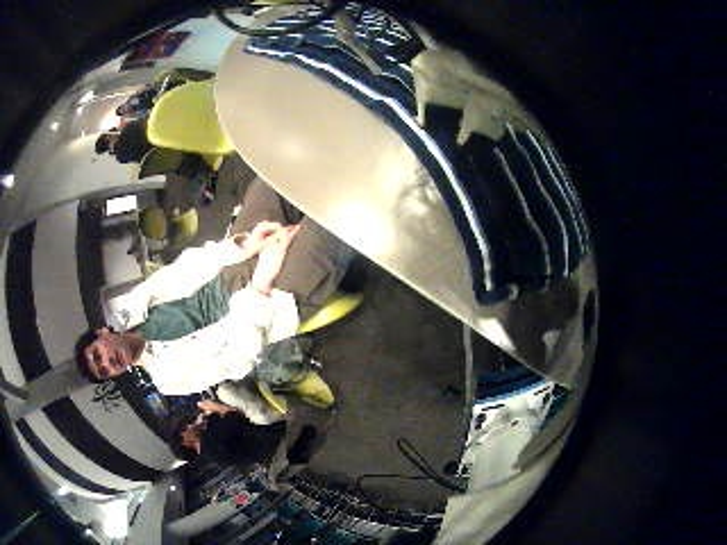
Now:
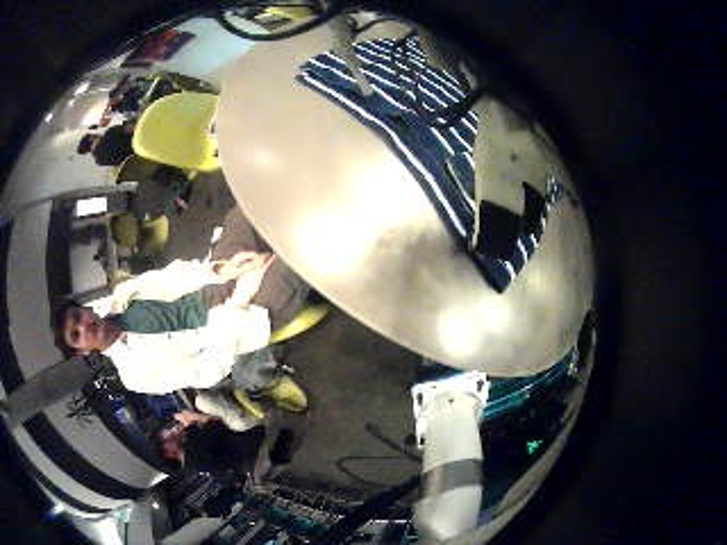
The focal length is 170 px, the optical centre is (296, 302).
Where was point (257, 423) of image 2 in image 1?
[279, 418]
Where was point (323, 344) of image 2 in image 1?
[355, 338]
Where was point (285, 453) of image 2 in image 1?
[304, 452]
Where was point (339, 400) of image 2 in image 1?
[368, 401]
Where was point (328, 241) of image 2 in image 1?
[359, 160]
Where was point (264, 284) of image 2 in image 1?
[287, 264]
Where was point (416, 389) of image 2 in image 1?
[478, 409]
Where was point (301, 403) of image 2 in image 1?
[327, 399]
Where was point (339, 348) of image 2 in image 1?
[372, 345]
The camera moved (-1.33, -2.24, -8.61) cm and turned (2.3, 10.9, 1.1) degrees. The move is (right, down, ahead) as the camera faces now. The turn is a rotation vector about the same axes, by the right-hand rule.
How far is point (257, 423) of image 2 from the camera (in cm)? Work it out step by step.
Same point in image 1: (279, 418)
Lens distortion: too large to triangulate
Depth ≈ 100.8 cm
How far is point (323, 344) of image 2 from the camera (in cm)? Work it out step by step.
Same point in image 1: (355, 338)
Lens distortion: small
Without the rotation = (355, 338) rotated by (-2.3, -10.9, -1.1) degrees = (322, 343)
Disparity in x = 322 − 323 = -1 px, too small to triangulate
Depth ≈ 116.0 cm
